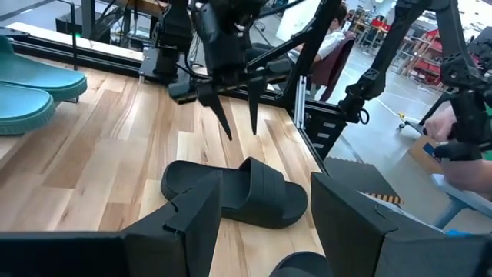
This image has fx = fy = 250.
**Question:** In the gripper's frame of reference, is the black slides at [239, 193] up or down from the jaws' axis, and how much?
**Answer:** Down 16.4 centimeters

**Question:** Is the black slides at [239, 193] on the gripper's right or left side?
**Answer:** Left

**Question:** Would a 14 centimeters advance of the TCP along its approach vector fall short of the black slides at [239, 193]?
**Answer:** Yes

